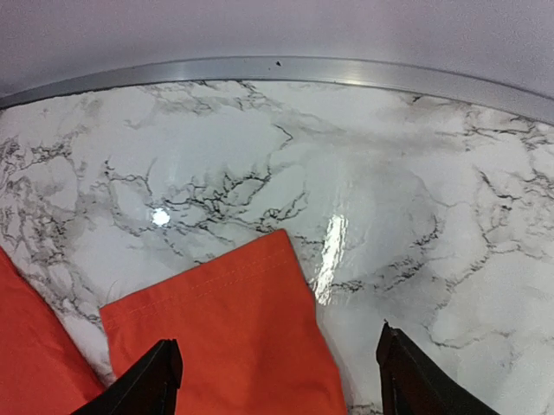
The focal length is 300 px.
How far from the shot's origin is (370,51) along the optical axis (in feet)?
0.55

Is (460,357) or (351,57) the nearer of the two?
(460,357)

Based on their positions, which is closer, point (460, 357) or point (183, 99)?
point (460, 357)

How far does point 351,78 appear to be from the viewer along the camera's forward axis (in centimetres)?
17.5

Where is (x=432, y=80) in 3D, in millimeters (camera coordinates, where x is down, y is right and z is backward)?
(-79, 103, -159)

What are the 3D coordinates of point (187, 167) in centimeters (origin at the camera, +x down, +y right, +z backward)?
(-2.6, -5.6, -19.9)

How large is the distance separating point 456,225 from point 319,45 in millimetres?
141

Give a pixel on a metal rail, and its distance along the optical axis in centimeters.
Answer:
(286,67), 19.0 centimeters

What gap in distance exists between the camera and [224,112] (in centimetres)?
19.8

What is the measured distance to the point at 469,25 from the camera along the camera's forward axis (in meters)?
0.12

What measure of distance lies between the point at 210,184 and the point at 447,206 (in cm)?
14.4

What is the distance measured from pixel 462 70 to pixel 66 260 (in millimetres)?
345

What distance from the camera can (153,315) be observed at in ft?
0.60

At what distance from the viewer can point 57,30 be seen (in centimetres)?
18.8

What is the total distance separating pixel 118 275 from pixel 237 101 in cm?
15.5

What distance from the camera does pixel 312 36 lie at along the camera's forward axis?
170 mm

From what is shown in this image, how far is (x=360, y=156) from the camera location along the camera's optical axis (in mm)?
166

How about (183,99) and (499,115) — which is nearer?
(499,115)
